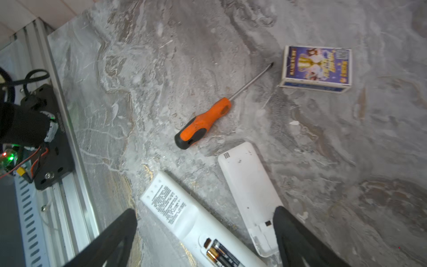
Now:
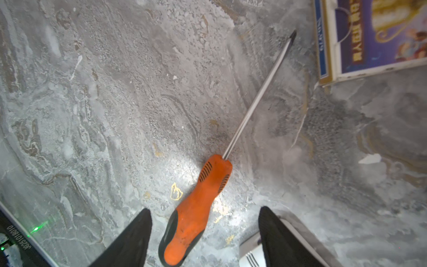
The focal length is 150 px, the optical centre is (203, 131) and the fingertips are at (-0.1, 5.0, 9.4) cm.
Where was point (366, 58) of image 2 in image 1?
[294, 74]
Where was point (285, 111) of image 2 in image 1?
[262, 92]
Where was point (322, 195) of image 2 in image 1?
[270, 135]
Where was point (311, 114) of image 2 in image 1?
[273, 96]
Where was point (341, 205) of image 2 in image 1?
[278, 142]
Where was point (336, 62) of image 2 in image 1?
[284, 72]
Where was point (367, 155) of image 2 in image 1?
[293, 120]
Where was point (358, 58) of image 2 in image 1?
[292, 73]
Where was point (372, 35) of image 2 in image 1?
[297, 68]
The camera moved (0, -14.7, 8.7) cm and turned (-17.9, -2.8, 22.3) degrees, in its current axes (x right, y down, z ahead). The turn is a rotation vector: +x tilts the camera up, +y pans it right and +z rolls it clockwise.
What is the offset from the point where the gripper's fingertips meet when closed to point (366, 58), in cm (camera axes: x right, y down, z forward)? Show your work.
Same point in image 1: (294, 74)
Lens distortion: small
Corrected for the turn = (294, 74) rotated by (17.9, 2.8, -22.3) degrees = (281, -36)
Disparity in y = -36 − 58 = -94 px
Pixels from centre = -36 − 131 = -167 px
Depth = (focal length × move down − pixels from centre × move ahead) ÷ disparity = (150 × (-14.7) − (-167) × 8.7) ÷ (-94) = (-2205 − (-1452.9)) ÷ (-94) = -752.1 ÷ (-94) = 8.0 cm
Right of the camera ≈ 8.7 cm
Down from the camera ≈ -3.7 cm
Offset = (right, down, depth) − fingertips = (8.7, -3.7, 8.0) − (-0.1, 5.0, 9.4) = (8.8, -8.7, -1.4) cm
Between the fingers? no
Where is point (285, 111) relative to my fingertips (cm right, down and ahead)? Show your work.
Same point in image 1: (262, 92)
Lens distortion: small
Corrected for the turn = (262, 92) rotated by (17.9, 2.8, -22.3) degrees = (248, 9)
Disparity in y = 9 − 111 = -102 px
Pixels from centre = 9 − 131 = -122 px
Depth = (focal length × move down − pixels from centre × move ahead) ÷ disparity = (150 × (-14.7) − (-122) × 8.7) ÷ (-102) = (-2205 − (-1061.4)) ÷ (-102) = -1143.6 ÷ (-102) = 11.2 cm
Right of the camera = (x − centre x) × depth ÷ focal length = (285 − 203) × 11.2 ÷ 150 = 6.1 cm
Down from the camera = (y − centre y) × depth ÷ focal length = (111 − 131) × 11.2 ÷ 150 = -1.5 cm
Offset = (right, down, depth) − fingertips = (6.1, -1.5, 11.2) − (-0.1, 5.0, 9.4) = (6.2, -6.5, 1.8) cm
Between the fingers? no
